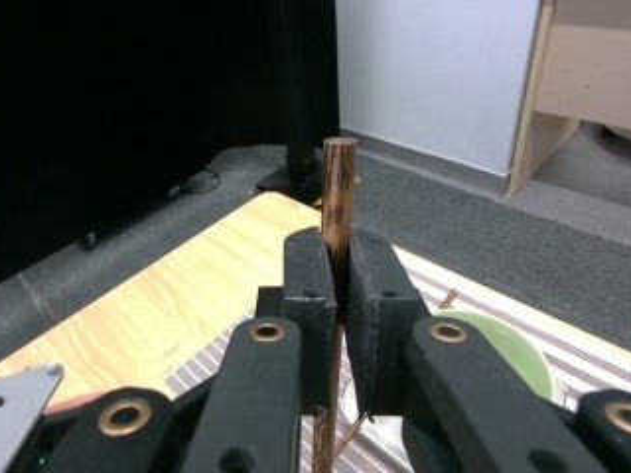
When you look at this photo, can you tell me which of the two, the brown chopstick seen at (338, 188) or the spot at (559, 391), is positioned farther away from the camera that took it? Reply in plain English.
I think the spot at (559, 391).

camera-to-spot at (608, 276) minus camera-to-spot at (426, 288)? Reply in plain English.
About 74.3 centimetres further away.

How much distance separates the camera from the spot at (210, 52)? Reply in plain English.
Approximately 154.2 centimetres.

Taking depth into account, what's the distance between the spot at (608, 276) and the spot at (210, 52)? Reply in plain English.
Roughly 147.4 centimetres.

